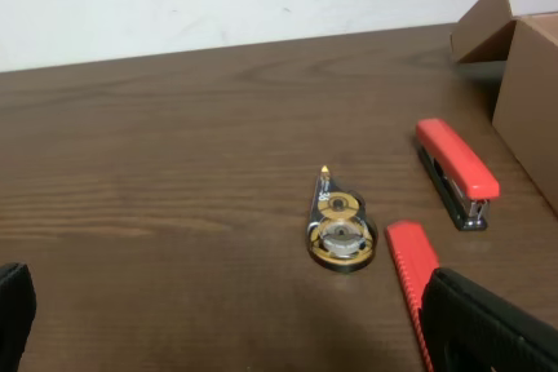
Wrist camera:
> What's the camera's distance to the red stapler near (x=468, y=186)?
I'd estimate 27 cm.
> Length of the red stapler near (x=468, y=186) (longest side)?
I'd put the red stapler near (x=468, y=186) at 9 cm.
